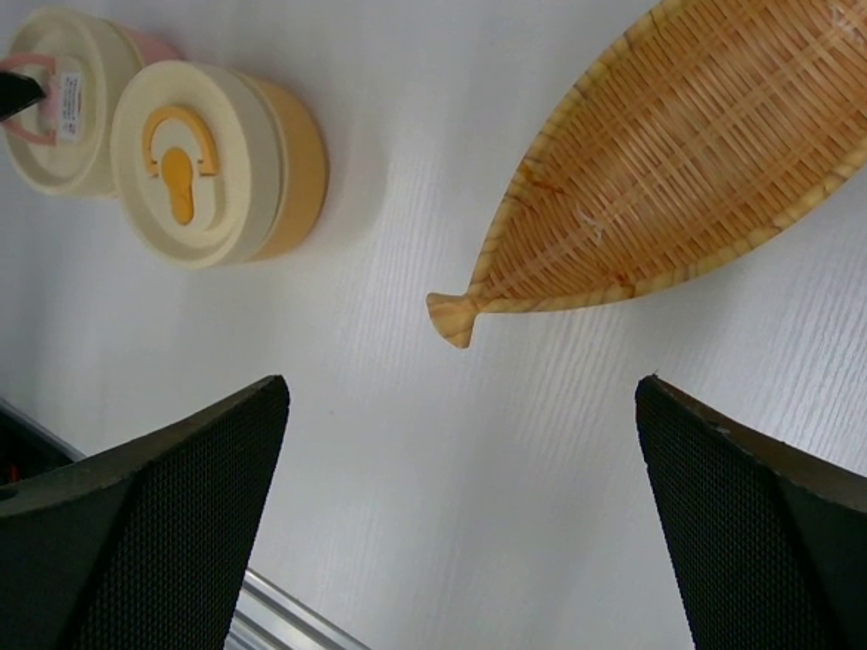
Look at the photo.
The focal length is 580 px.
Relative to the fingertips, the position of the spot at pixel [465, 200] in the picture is higher.
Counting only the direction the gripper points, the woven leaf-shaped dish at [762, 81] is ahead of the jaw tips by 6.1 inches.
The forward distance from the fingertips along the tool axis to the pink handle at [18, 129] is 9.6 inches.
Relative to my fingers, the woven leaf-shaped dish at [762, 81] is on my right.
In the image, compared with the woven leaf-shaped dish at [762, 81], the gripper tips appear lower.
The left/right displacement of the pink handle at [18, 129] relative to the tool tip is 11.4 inches to the left.
